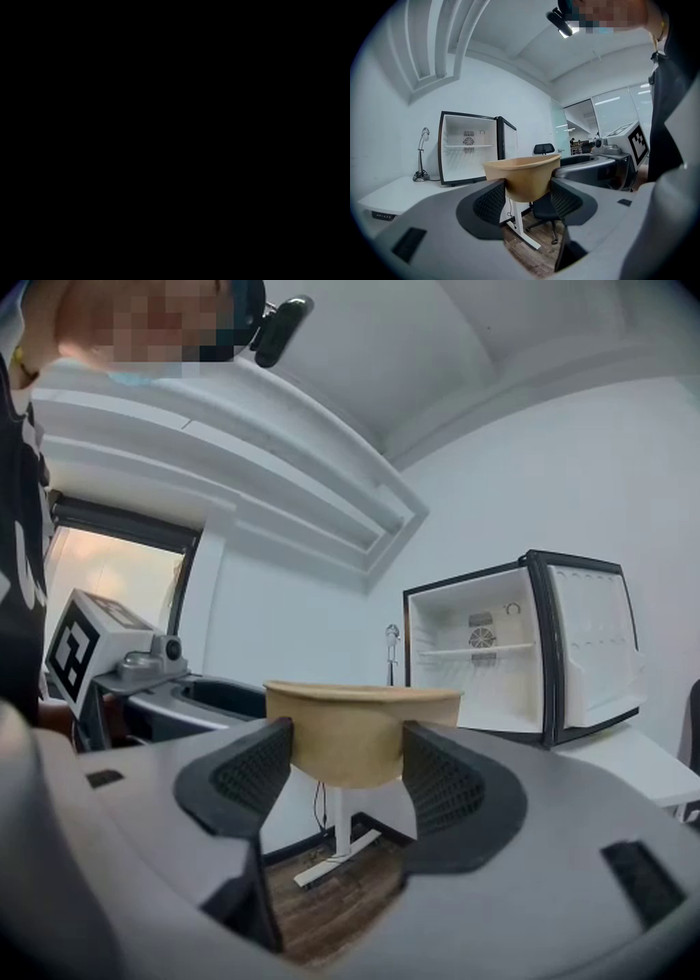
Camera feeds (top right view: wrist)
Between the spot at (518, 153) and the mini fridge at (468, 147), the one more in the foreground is the mini fridge at (468, 147).
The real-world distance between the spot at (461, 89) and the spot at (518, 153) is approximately 1127 mm.
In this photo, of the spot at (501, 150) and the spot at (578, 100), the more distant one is the spot at (578, 100).
